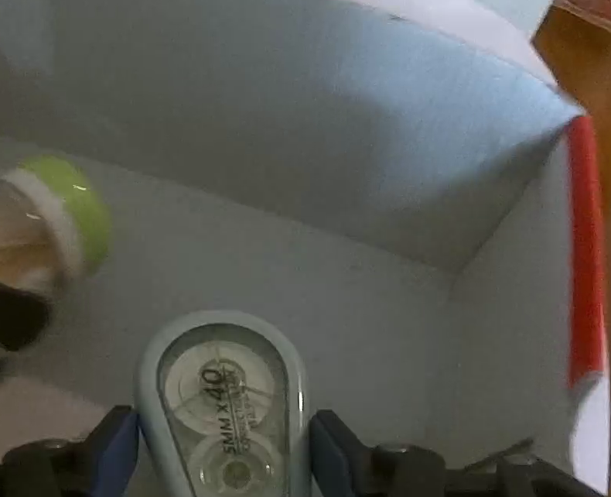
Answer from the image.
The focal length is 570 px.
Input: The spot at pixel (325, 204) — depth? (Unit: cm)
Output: ~24.1 centimetres.
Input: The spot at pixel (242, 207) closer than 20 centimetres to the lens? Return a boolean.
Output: False
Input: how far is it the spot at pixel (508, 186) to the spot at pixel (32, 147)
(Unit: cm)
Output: ~20.8 centimetres.
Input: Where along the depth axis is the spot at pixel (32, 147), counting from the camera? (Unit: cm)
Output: ~24.6 centimetres.
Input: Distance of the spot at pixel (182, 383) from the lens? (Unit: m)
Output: ~0.139 metres.
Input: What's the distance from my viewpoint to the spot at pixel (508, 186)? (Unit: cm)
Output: ~20.7 centimetres.
